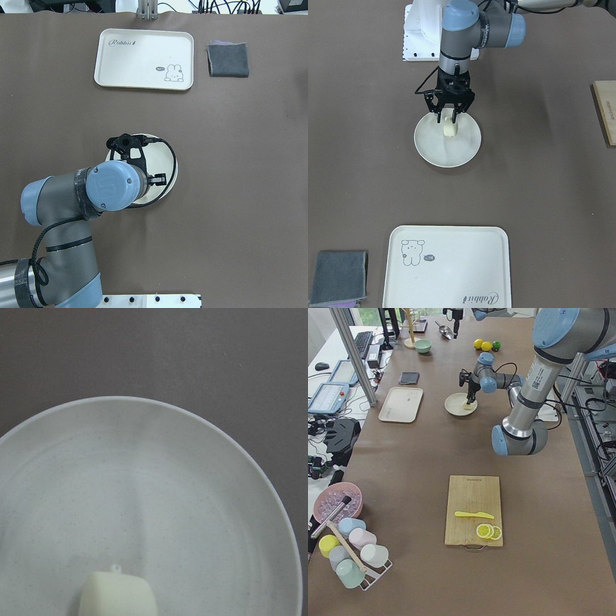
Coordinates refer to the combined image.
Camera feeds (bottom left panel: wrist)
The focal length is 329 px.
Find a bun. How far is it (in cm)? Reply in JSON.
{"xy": [120, 605], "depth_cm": 17.0}
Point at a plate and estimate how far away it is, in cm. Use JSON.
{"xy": [120, 470], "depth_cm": 21.2}
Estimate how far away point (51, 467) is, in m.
0.200
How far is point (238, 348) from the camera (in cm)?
26.2
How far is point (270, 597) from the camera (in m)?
0.195
